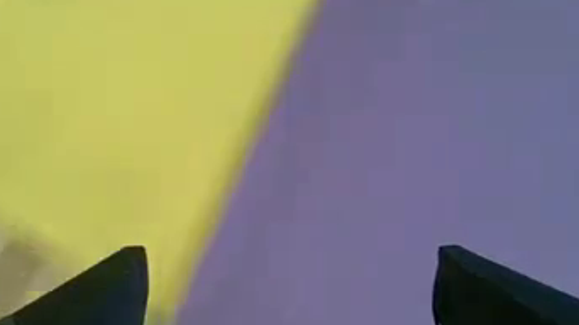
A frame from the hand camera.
State whether the gripper appears to the left or right of the yellow paper at (44, 41) in the photo.
[1] left
[2] right
=> 2
Looking at this image, if the gripper moves 160 millimeters forward, will the fingertips travel beyond the yellow paper at (44, 41)?
[1] Yes
[2] No
=> 1
